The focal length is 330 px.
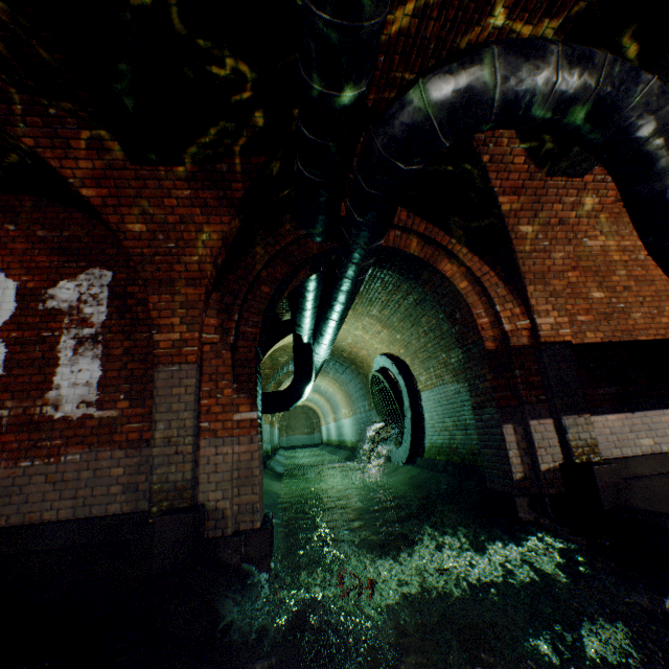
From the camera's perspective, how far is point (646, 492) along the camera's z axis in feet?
13.1

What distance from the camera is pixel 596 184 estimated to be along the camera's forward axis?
14.9 ft

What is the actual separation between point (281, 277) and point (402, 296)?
3690 millimetres

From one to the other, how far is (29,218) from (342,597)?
590 cm

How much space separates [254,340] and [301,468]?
13616mm

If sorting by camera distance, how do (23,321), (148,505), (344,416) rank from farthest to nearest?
(344,416) > (23,321) > (148,505)

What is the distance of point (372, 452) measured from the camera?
1398cm

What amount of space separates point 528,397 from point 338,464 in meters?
12.4

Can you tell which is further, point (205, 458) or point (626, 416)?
point (626, 416)

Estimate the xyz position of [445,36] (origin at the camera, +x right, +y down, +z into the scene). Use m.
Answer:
(1.03, -2.77, 3.11)

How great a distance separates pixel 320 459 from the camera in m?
21.4

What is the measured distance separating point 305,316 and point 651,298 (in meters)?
6.32

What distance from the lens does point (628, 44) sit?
3051 millimetres

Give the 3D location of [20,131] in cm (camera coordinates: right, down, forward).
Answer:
(-312, -202, 332)

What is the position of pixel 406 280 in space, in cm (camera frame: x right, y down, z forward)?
(150, -113, 700)

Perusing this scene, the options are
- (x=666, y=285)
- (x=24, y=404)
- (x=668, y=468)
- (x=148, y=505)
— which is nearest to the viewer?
(x=148, y=505)

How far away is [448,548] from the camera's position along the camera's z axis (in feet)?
14.0

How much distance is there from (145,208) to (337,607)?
4.47 metres

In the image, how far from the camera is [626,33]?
2.98 m

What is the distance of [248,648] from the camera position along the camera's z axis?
2225 millimetres

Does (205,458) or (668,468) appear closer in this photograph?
(205,458)

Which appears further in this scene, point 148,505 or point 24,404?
point 24,404

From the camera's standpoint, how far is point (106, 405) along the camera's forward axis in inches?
153
